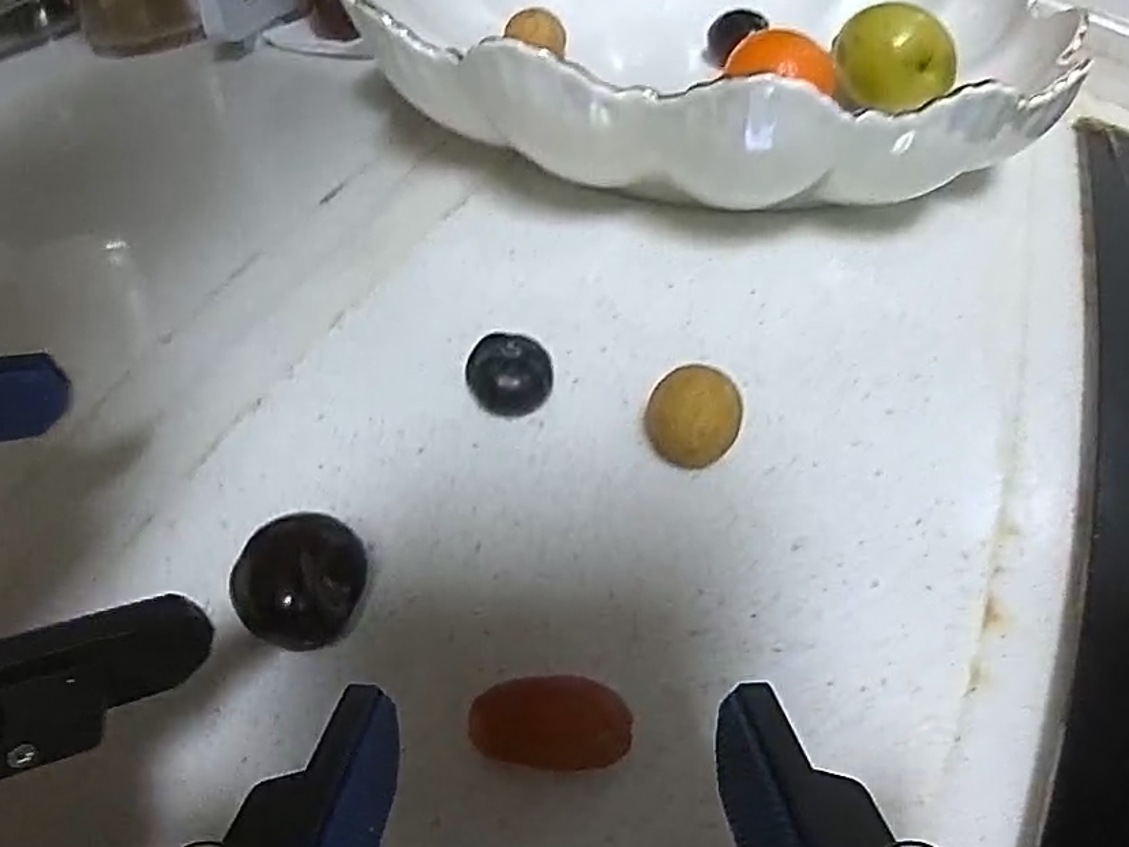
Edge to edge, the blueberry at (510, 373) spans 2.2 centimetres.
